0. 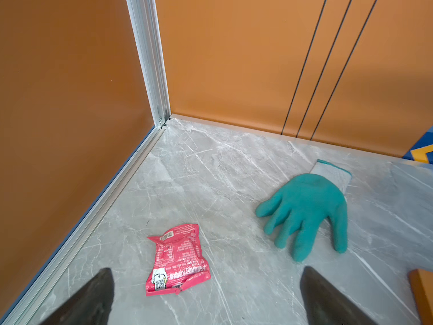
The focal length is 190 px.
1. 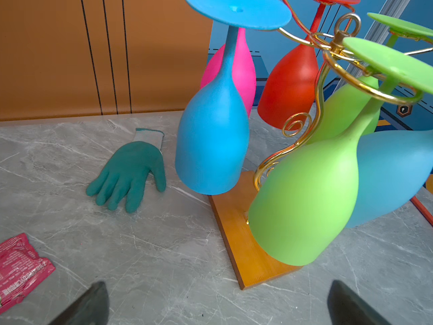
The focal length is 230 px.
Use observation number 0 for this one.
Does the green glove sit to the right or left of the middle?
Right.

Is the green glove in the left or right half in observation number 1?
Left.

